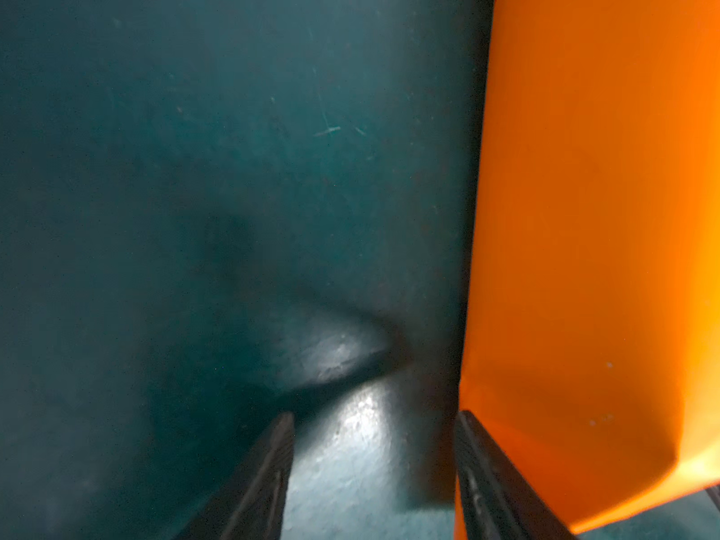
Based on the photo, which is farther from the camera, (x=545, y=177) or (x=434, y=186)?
(x=434, y=186)

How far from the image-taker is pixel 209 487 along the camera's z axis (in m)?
0.094

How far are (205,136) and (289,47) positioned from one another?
0.036 metres

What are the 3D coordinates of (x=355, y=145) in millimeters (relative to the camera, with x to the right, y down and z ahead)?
(-1, -40, 102)

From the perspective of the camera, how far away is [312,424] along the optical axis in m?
0.105

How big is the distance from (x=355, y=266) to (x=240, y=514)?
68mm

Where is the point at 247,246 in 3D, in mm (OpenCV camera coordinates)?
(-34, -7, 92)

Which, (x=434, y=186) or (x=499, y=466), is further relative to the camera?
(x=434, y=186)

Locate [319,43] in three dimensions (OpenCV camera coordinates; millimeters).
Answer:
(-13, -67, 95)

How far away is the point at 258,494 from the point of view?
0.070 metres

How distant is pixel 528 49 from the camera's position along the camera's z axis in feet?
0.276

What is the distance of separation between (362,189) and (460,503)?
0.100m

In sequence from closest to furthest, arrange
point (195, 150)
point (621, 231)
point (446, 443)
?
point (621, 231) → point (195, 150) → point (446, 443)

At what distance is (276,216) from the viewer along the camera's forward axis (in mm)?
94

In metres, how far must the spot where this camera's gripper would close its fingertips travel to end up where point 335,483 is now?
0.029

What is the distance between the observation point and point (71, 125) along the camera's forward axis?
7.4 centimetres

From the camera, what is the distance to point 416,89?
0.360 ft

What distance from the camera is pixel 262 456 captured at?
0.256ft

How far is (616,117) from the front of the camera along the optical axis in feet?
0.203

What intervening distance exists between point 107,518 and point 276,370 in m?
0.053

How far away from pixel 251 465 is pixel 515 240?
91 millimetres

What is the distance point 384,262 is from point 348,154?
0.037 meters

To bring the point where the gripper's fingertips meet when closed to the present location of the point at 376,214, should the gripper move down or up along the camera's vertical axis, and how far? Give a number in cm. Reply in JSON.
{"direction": "up", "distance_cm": 6.7}

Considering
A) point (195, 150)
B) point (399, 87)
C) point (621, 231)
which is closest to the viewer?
point (621, 231)

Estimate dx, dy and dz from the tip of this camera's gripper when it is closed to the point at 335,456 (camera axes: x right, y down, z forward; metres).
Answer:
(-0.012, 0.013, 0.014)

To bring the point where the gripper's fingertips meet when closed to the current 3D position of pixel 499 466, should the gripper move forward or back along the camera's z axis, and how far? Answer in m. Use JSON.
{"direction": "back", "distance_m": 0.024}
